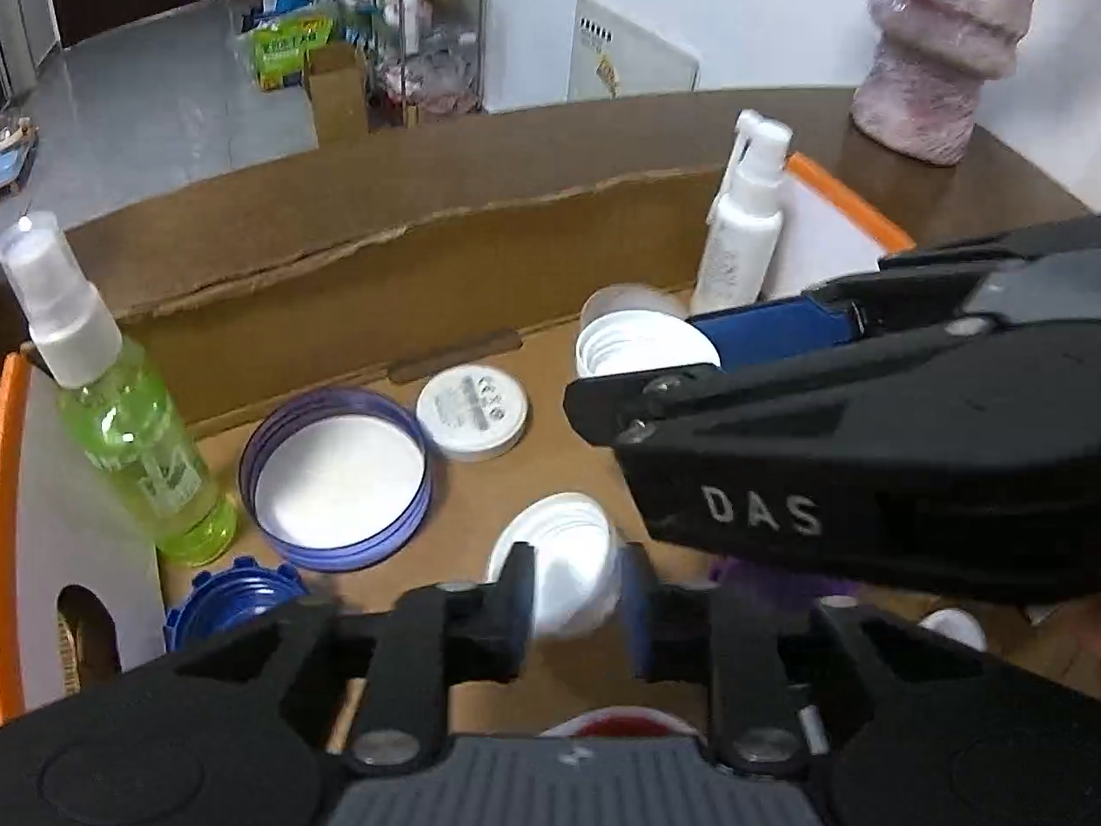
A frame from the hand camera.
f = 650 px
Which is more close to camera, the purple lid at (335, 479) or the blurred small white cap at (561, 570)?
blurred small white cap

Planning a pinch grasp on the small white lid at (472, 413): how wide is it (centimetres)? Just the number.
4.0

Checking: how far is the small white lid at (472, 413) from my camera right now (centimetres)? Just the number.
23.3

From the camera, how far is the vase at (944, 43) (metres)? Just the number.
0.376

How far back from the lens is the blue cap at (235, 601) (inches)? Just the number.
6.6

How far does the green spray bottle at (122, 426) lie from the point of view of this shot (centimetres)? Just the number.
14.1

